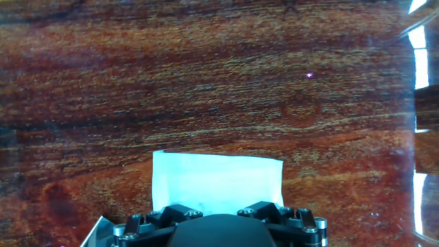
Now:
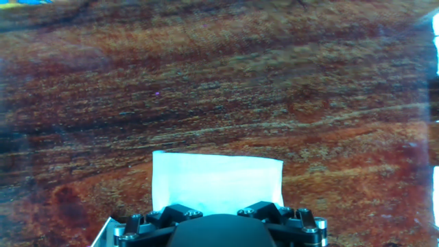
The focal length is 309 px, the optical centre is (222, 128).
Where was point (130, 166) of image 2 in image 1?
[124, 165]
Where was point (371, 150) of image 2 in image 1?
[360, 156]
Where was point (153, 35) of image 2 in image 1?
[149, 35]
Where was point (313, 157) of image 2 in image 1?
[304, 161]
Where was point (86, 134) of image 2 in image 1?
[79, 132]
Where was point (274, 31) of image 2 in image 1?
[269, 36]
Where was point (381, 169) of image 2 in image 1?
[369, 175]
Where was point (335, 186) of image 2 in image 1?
[326, 190]
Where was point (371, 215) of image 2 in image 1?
[359, 219]
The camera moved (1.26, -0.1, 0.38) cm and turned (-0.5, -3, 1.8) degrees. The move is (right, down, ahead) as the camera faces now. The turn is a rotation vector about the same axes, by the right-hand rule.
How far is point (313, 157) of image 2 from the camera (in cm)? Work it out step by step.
In image 1: (304, 161)
Lens distortion: small
Without the rotation = (304, 161) rotated by (0.5, 3, -1.8) degrees = (322, 156)
Parallax in x = 322 - 313 = 9 px, too small to triangulate
Estimated depth ≈ 36.1 cm
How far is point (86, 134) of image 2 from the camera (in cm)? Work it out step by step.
In image 1: (79, 132)
Lens distortion: small
Without the rotation = (79, 132) rotated by (0.5, 3, -1.8) degrees = (98, 133)
Parallax in x = 98 - 86 = 12 px
Pixels from centre = 98 - 222 = -124 px
Depth = (focal length · move right - pixels from centre · move ahead) / parallax = (309 · 1.26 - (-124) · 0.38) / 12 = (389.34 - (-47.12)) / 12 = 436.46 / 12 = 36.4 cm
